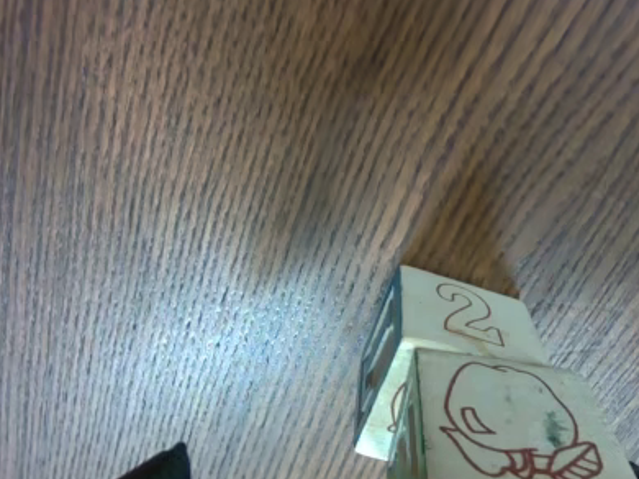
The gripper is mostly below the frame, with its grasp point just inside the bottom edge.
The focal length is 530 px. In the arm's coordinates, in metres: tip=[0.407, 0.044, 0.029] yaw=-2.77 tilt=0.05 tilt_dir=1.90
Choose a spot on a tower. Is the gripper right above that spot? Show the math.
Tower: at (503, 417)
Spot straight below the gripper: (390, 447)
Offset right in the image ≈ 0.017 m
Offset up in the image ≈ 0.020 m
Image right, in the arm's axes = (cos(yaw), sin(yaw)) = (cos(-2.77), sin(-2.77)) = (-0.932, -0.363)
Image up, in the arm's axes = (-sin(yaw), cos(yaw)) = (0.363, -0.932)
Move = offset right × image right + offset up × image up = 0.017 × (-0.932, -0.363) + 0.020 × (0.363, -0.932) = (-0.009, -0.025) m
Goal = tip + move = (0.407, 0.044) + (-0.009, -0.025) = (0.398, 0.019) m
Length of the move = √((-0.009)² + (-0.025)²) = 0.027 m
Lined up (within 0.02 m)? 0.027 ≥ 0.02, so no
